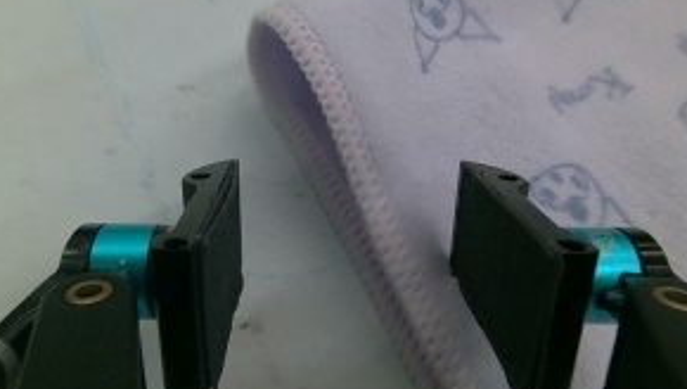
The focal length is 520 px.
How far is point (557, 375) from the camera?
3.00 inches

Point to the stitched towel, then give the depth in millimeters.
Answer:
[555, 36], 154 millimeters

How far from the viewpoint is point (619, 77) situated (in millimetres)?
150

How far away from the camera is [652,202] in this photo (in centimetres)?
12.3

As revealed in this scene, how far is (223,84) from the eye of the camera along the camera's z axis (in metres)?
0.139

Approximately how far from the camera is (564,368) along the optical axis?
7.6 cm

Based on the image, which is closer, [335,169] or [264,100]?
[335,169]

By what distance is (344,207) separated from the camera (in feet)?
0.327

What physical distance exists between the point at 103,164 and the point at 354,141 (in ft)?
0.228

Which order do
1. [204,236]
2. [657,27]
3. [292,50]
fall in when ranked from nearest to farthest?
[204,236]
[292,50]
[657,27]

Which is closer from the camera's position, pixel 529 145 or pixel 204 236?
pixel 204 236

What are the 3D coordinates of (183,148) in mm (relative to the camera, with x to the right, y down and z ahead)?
(-41, -12, 129)

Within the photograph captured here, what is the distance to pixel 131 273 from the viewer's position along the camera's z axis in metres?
0.073

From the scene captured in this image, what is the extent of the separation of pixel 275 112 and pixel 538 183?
0.210ft

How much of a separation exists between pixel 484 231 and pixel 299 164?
2.16 inches

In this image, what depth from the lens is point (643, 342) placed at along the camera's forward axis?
6.6cm

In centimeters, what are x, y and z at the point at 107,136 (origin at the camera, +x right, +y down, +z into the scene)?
(-6.1, -1.5, 12.8)

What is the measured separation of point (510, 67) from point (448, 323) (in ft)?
0.265
